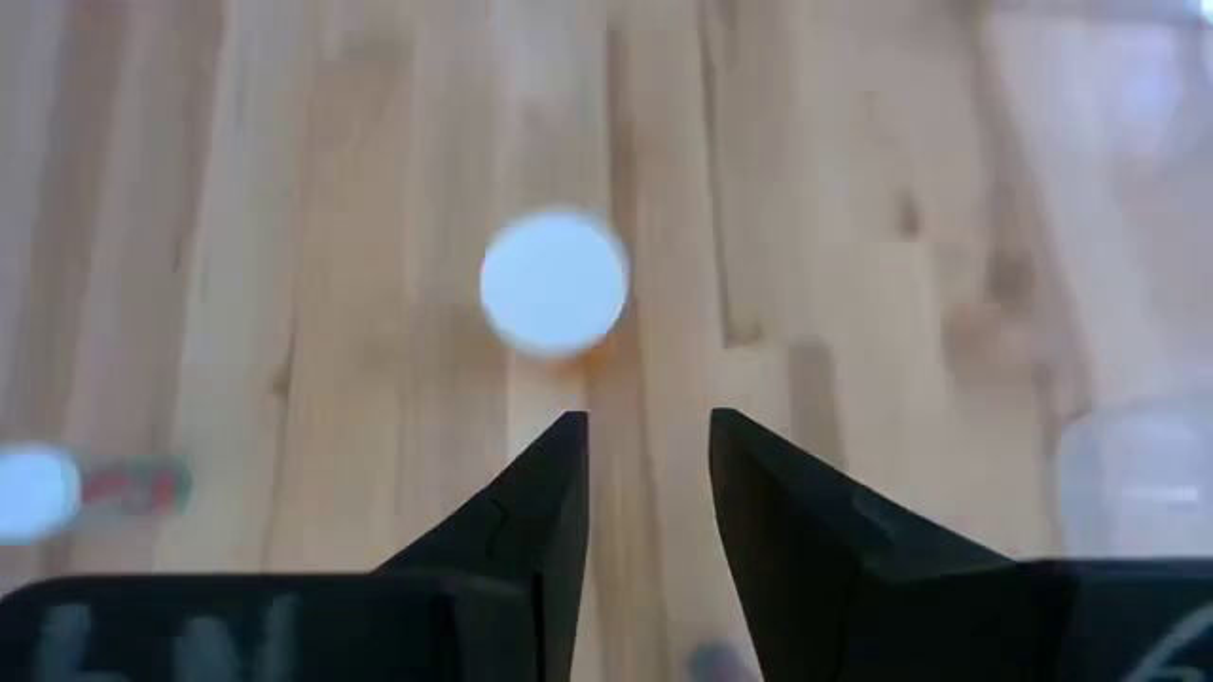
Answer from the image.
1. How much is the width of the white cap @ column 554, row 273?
It measures about 4.4 centimeters.
